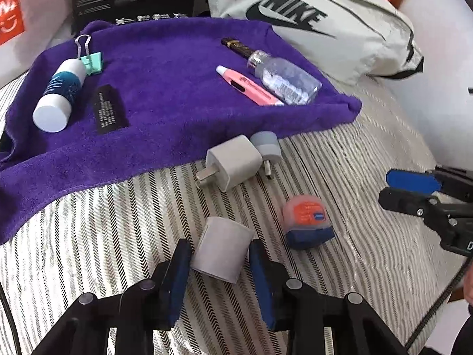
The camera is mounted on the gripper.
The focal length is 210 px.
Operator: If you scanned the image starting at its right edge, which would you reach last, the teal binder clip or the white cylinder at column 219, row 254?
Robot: The teal binder clip.
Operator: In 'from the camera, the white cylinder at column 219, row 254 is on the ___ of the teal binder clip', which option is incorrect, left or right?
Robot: Left.
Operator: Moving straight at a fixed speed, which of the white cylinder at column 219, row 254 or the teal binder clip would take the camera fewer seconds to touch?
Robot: The white cylinder.
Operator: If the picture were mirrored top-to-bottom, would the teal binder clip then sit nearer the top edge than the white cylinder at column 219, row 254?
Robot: No.
